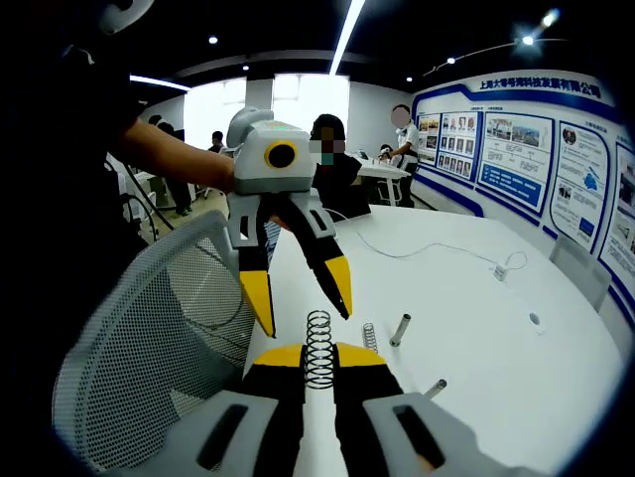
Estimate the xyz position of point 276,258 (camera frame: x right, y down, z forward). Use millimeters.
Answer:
(-99, 27, 457)

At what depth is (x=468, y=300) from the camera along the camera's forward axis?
347 millimetres

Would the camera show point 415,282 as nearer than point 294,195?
No

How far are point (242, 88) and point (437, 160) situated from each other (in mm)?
4349

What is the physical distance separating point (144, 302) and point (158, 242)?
0.258 feet

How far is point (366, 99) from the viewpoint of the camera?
3.72 meters

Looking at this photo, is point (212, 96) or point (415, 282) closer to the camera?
point (415, 282)

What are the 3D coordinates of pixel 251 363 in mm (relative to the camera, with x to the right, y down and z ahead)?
(-91, 153, 234)

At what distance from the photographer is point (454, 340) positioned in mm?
265

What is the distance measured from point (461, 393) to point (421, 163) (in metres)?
4.47

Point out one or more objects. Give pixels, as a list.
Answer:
- held spring (317, 343)

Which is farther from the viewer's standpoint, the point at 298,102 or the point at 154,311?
the point at 298,102

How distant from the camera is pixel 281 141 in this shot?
151 millimetres

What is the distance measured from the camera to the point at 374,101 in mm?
3738

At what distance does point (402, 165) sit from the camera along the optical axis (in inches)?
94.36

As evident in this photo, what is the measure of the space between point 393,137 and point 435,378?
193.86 inches

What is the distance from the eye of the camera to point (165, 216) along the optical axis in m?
2.70

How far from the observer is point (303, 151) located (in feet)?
0.55
